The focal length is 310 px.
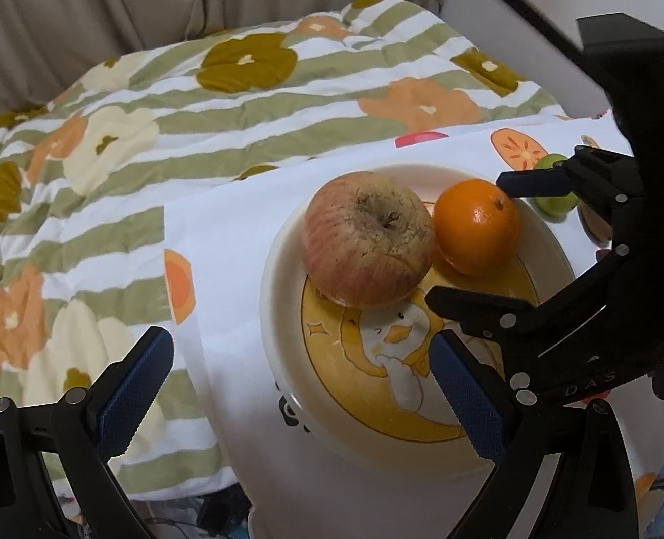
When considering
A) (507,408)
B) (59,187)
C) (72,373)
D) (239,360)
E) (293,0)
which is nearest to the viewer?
(507,408)

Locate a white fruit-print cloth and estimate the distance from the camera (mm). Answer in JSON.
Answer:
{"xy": [229, 287], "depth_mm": 192}

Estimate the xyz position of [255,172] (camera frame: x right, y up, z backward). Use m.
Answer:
(-0.130, 0.167, -0.505)

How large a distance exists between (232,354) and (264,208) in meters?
0.114

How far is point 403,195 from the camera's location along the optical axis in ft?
0.498

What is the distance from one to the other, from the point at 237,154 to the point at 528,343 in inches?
21.66

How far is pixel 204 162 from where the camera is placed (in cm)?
51.2

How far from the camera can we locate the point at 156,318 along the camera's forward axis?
14.94 inches

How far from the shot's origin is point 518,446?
0.055 metres

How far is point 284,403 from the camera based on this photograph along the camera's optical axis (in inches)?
6.28

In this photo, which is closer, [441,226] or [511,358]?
[511,358]

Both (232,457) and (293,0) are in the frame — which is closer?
(232,457)

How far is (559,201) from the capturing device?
20.5 centimetres

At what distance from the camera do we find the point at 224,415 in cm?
15.0

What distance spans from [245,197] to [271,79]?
0.540 m

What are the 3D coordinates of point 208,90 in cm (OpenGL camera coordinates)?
(-28.4, 41.9, -60.4)

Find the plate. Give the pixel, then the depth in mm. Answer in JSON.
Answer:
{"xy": [284, 257], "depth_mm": 169}

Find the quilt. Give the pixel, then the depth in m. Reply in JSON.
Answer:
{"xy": [102, 186], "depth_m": 0.474}

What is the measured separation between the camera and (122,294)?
0.390 m

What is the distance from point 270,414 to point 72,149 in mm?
759
